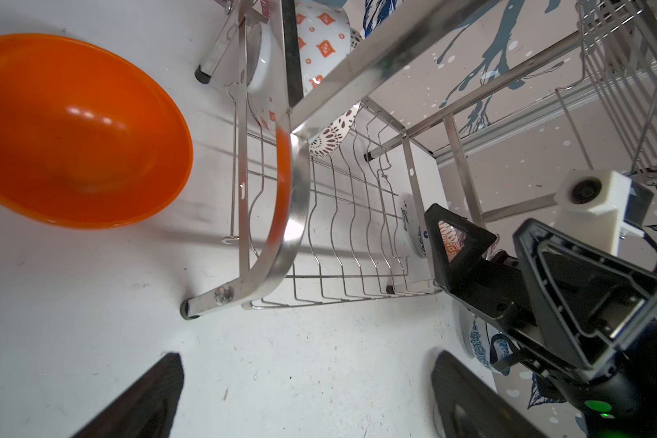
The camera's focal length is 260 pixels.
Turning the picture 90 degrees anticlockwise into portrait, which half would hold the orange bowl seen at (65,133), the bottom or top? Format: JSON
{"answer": "bottom"}
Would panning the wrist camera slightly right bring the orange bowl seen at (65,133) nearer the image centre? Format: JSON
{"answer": "no"}
